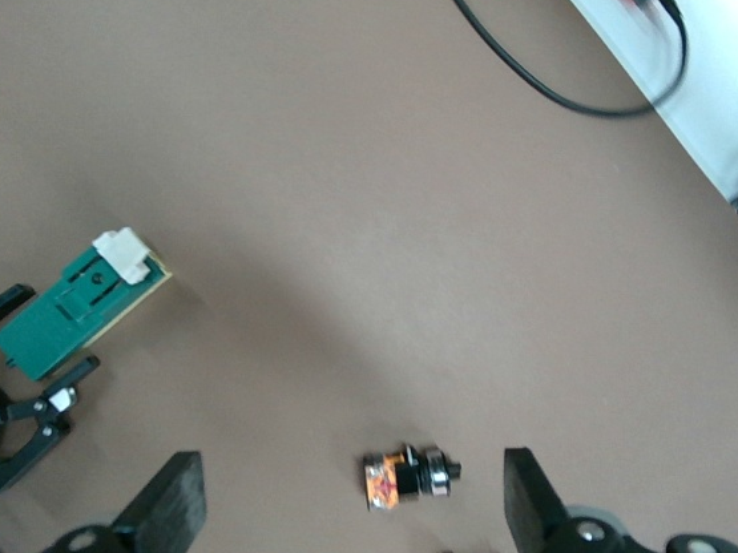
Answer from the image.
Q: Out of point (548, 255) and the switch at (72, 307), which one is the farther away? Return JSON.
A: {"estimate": "point (548, 255)"}
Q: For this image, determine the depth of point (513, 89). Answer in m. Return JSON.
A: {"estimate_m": 0.428}
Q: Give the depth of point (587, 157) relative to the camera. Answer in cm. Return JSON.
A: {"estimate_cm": 43.3}
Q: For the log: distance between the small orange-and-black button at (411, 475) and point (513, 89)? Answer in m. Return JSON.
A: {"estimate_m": 0.325}
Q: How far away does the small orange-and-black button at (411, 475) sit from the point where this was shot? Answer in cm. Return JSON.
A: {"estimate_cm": 39.6}
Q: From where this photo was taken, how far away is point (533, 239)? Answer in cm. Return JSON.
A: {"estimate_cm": 43.1}
